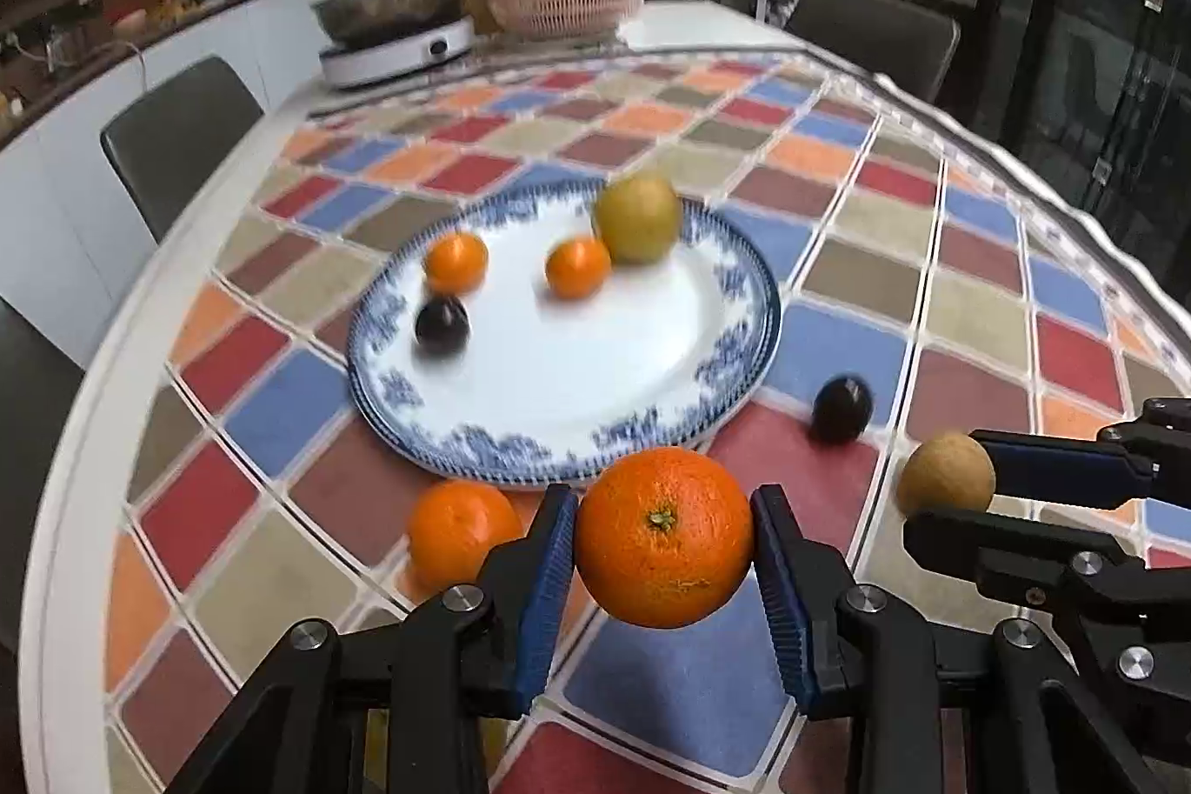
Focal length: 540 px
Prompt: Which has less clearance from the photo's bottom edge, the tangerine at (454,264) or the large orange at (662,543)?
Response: The large orange.

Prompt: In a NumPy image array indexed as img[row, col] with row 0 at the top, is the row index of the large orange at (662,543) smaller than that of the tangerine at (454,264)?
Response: No.

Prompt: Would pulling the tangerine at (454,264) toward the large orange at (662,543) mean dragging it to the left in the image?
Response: No.

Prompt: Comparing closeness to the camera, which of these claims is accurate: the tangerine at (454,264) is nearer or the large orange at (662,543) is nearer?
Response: The large orange is nearer.

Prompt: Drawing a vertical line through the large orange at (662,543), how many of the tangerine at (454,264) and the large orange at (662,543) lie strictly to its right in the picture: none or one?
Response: None.

